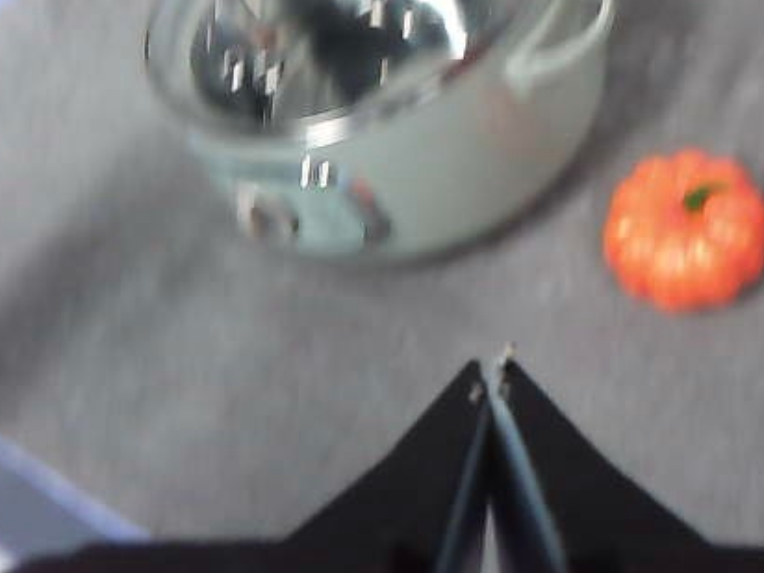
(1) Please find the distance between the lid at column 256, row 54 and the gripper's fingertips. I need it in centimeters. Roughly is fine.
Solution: ~44 centimetres.
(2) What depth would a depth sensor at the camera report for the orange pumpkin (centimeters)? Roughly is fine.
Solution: ~40 centimetres.
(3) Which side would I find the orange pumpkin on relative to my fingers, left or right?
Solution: Right.
